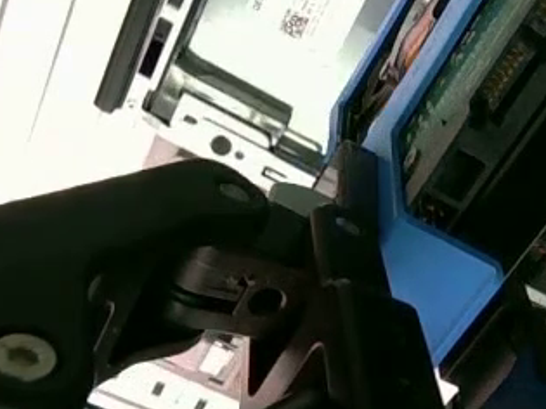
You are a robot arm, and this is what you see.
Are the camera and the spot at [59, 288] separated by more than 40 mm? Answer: Yes
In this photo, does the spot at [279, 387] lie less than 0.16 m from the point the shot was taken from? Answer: Yes
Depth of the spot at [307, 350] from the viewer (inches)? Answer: 3.7
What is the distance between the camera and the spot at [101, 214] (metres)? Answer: 0.094
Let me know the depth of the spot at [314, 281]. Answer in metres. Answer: 0.103
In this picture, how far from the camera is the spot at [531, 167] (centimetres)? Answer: 12.7
